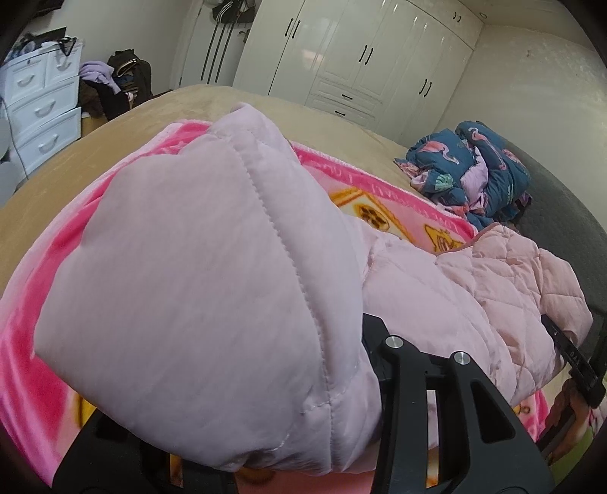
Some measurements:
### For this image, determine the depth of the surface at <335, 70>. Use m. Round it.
1.91

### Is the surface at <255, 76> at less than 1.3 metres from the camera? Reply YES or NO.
NO.

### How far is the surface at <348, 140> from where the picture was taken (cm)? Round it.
104

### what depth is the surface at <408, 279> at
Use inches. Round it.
6

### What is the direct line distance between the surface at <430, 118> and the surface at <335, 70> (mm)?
1289

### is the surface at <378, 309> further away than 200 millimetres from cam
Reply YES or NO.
NO.

